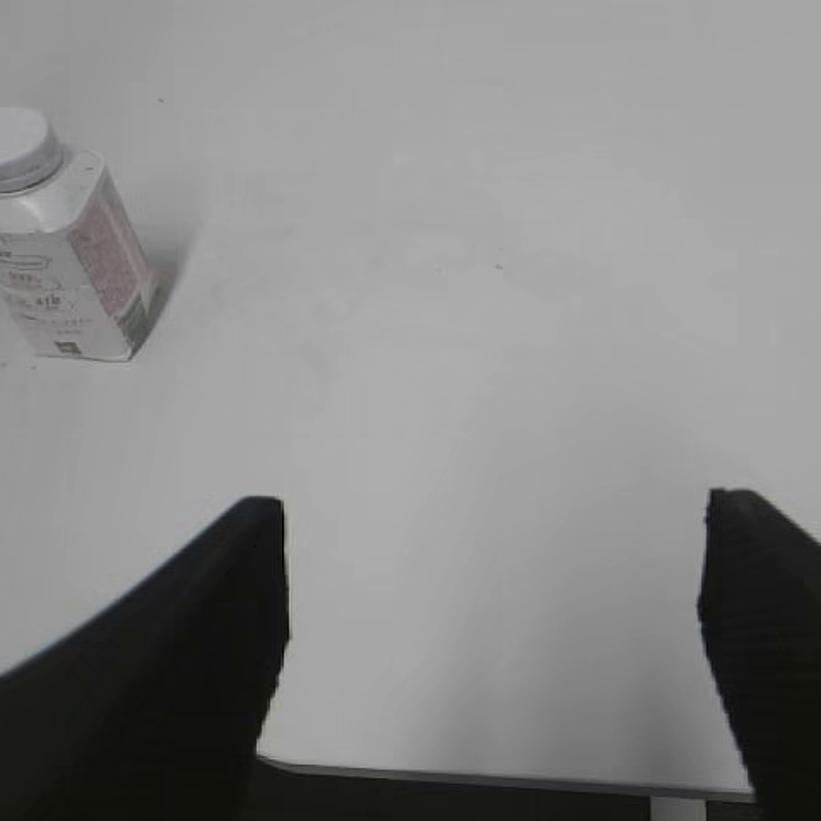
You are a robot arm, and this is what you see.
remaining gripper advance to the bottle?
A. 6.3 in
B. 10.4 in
B
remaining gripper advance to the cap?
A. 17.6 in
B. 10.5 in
B
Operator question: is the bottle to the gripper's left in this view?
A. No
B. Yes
B
